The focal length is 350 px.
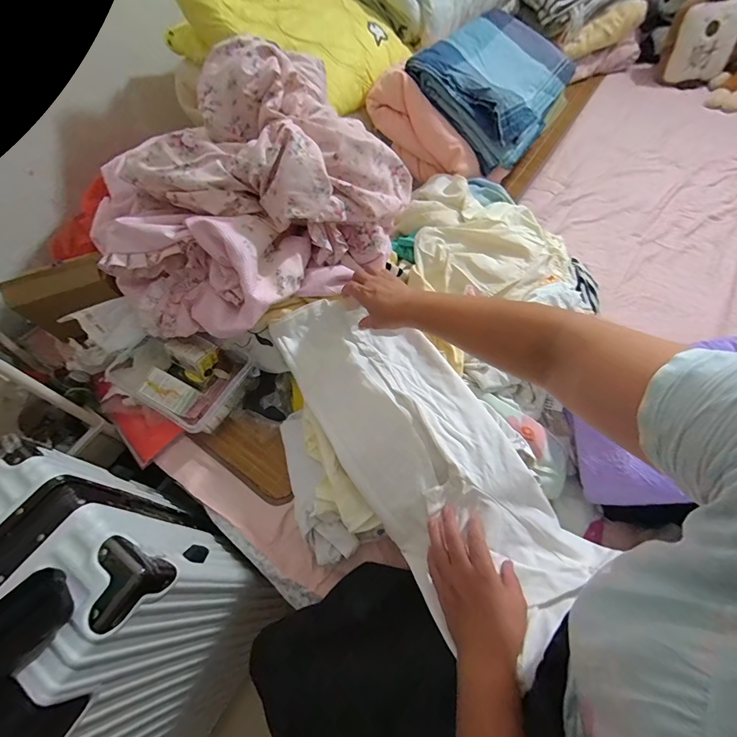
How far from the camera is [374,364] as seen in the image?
0.59 metres

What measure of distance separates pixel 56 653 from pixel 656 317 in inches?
39.94

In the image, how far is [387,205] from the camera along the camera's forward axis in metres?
0.56

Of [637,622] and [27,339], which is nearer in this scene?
[637,622]

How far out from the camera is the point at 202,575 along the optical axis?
428 mm

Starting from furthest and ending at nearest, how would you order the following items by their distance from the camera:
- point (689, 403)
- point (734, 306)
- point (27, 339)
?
point (27, 339)
point (734, 306)
point (689, 403)

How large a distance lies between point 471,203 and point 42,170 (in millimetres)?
897

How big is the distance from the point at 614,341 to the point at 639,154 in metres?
1.02

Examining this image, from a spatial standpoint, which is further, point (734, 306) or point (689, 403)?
point (734, 306)

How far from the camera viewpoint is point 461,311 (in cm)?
41.0

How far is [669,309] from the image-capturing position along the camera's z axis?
728 mm

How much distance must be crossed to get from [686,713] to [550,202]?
38.03 inches

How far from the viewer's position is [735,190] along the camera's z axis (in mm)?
877

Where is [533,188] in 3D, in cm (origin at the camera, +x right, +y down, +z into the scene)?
(41.9, -45.5, 89.8)

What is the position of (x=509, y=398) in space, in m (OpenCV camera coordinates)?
(0.227, 0.049, 0.570)

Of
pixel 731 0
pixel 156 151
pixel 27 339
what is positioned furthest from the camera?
pixel 731 0

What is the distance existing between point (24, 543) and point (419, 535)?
0.42 m

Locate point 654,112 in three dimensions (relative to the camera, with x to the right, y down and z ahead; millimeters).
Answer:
(817, -731, 1012)

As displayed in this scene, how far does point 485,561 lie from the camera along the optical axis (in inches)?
15.76

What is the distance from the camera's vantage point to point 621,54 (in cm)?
111.0

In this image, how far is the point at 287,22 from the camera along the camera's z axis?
0.68 metres

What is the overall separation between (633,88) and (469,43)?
0.68 m

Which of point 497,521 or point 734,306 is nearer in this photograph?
point 497,521
